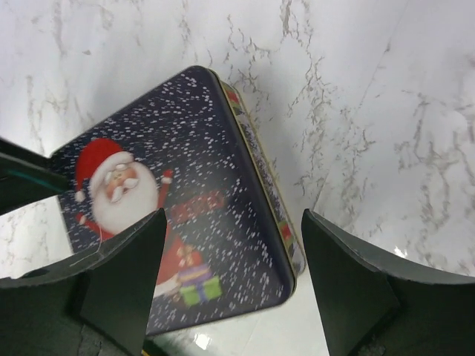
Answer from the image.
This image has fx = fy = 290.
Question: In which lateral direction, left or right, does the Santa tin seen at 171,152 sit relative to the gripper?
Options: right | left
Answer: left

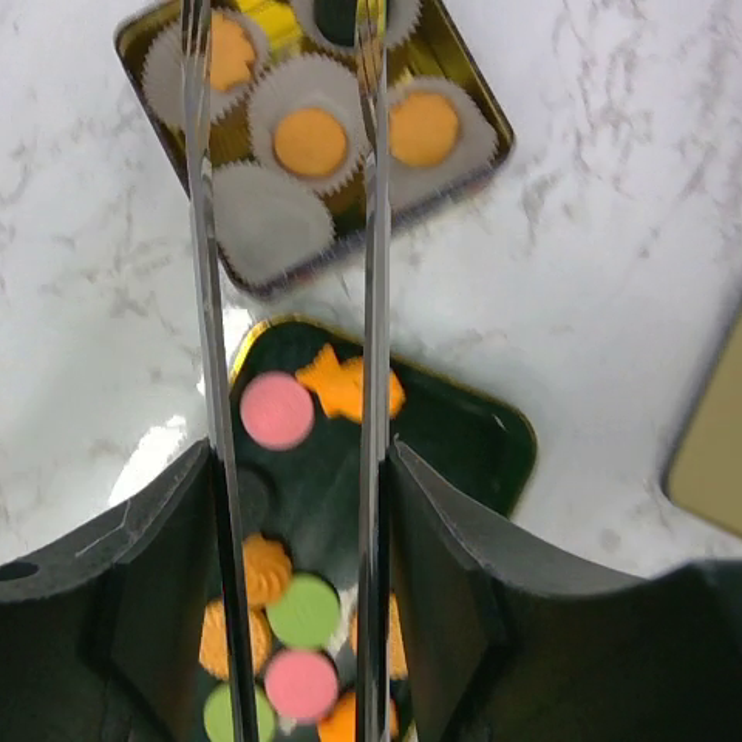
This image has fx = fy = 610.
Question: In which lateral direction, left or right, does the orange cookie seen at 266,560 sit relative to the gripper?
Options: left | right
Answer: left

